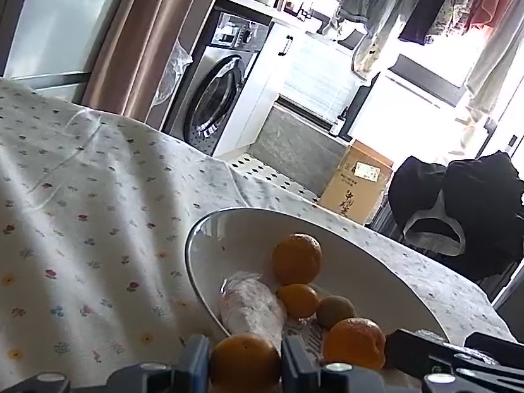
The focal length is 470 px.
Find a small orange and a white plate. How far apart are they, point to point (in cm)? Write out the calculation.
Small orange: at (297, 256), depth ~ 33.9 cm
White plate: at (230, 242), depth ~ 33.4 cm
Difference across the image ~ 4.9 cm
Depth difference = 33.9 - 33.4 = 0.5 cm
Straight-line distance = sqrt(difference across the image**2 + depth difference**2) = sqrt(4.9**2 + 0.5**2) = 4.9 cm
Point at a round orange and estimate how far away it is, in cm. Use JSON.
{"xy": [244, 361], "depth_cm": 13.4}
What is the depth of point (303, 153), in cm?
279.2
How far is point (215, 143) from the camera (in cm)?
222.2
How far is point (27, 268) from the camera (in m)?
0.238
